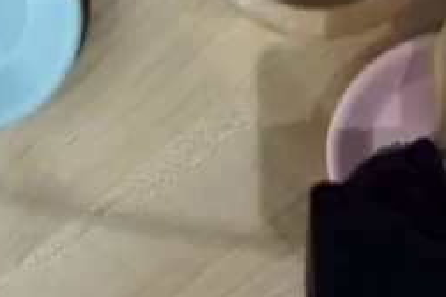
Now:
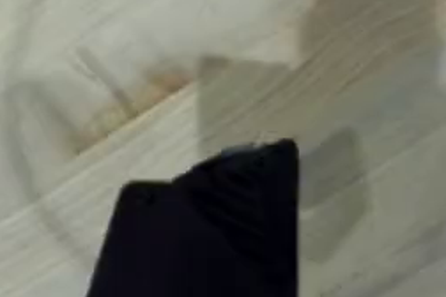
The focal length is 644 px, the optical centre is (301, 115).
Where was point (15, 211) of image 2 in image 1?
out of view
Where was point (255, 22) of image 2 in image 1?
out of view
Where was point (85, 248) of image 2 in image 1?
out of view
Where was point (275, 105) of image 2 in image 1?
out of view
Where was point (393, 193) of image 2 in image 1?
out of view
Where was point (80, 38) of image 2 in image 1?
out of view
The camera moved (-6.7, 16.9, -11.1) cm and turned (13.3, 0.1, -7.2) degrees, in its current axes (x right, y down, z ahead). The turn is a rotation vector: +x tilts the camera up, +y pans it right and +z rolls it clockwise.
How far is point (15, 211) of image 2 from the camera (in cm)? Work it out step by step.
In image 1: out of view, so can't triangulate
Depth ≈ 33.8 cm
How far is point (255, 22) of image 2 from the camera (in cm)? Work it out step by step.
In image 1: out of view, so can't triangulate
Depth ≈ 32.9 cm
